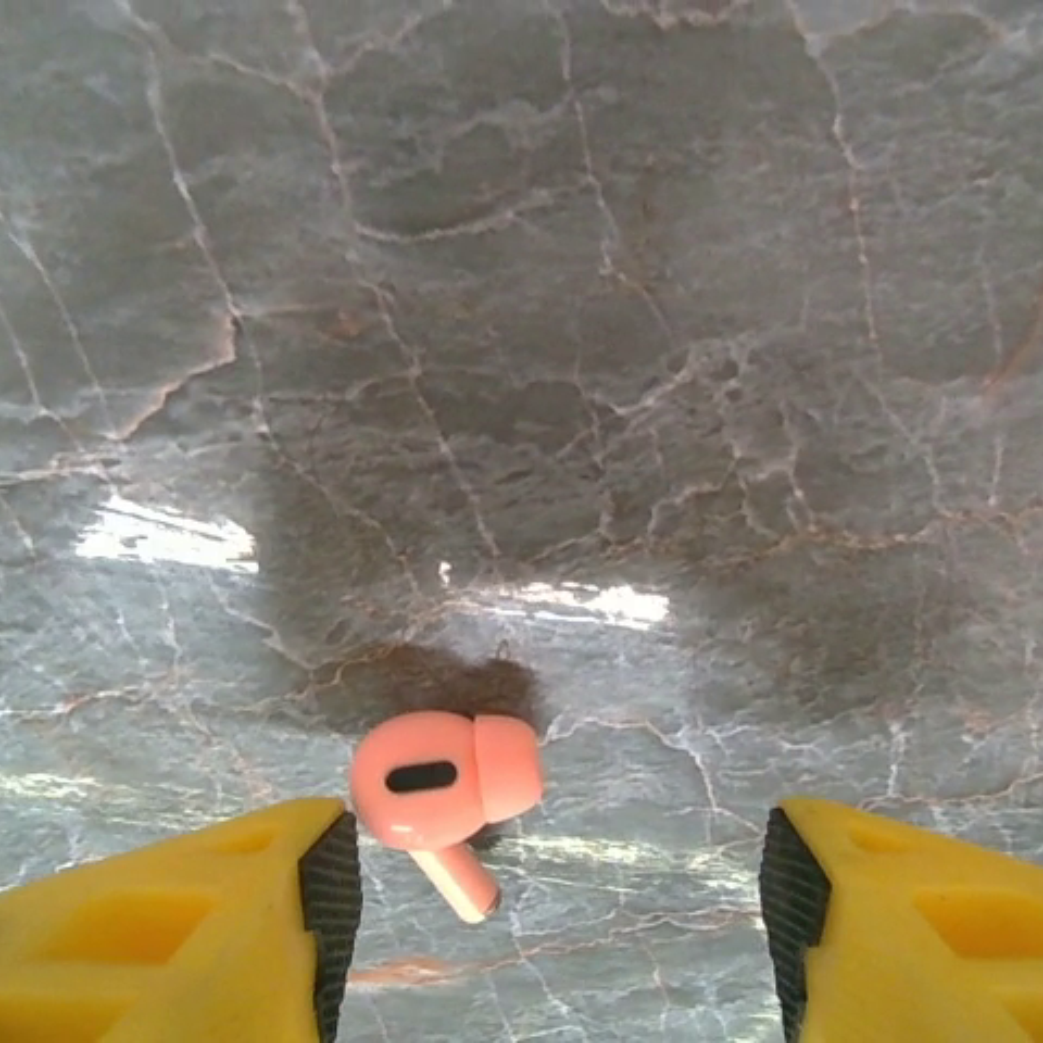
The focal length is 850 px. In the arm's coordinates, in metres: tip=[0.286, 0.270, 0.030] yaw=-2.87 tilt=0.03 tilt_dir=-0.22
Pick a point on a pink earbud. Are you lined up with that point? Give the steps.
Pink earbud: at (433, 776)
Spot straight below the gripper: (562, 749)
Error right in the image ≈ -0.014 m
Error up in the image ≈ 0.005 m, after correcting for the viewing angle (in raw pixels, the point is below the landing spot)
Image right, in the arm's axes = (cos(yaw), sin(yaw)) = (cos(-2.87), sin(-2.87)) = (-0.963, -0.268)
Image up, in the arm's axes = (-sin(yaw), cos(yaw)) = (0.268, -0.963)
Move = error right · image right + error up · image up = -0.014 · (-0.963, -0.268) + 0.005 · (0.268, -0.963) = (0.015, -0.001) m
Goal = tip + move = (0.286, 0.270) + (0.015, -0.001) = (0.301, 0.269) m
Distance to move = √(0.015² + (-0.001)²) = 0.015 m
Lined up (within 0.02 m)? 0.015 < 0.02, so yes
